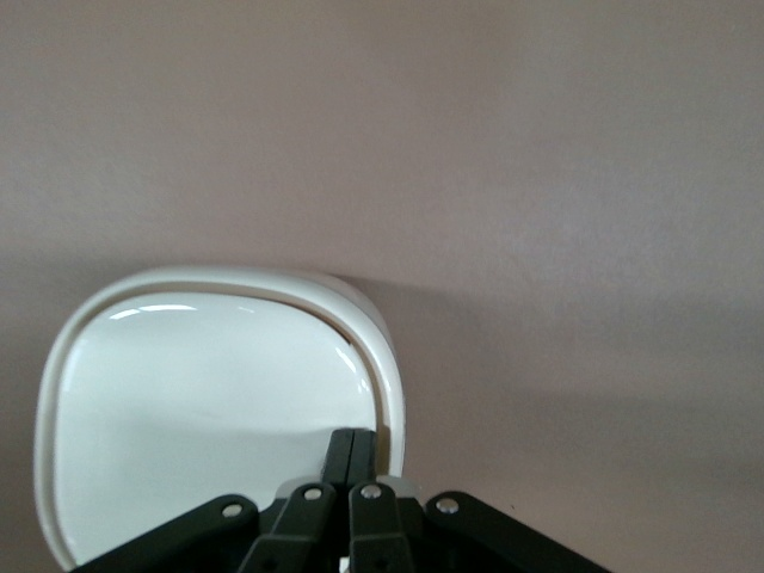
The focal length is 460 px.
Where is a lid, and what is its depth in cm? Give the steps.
Pixel: (197, 384)
Edges: (36, 440), (386, 341)
Size in pixels = √((386 - 36)² + (440 - 341)²) = 364 px
Physical size ≈ 14.2 cm
Depth = focal length × physical size / size in pixels = 460 × 14.2 / 364 = 17.9 cm
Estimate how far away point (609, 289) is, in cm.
28.3
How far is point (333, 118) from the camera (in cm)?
27.5
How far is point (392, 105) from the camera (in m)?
0.27
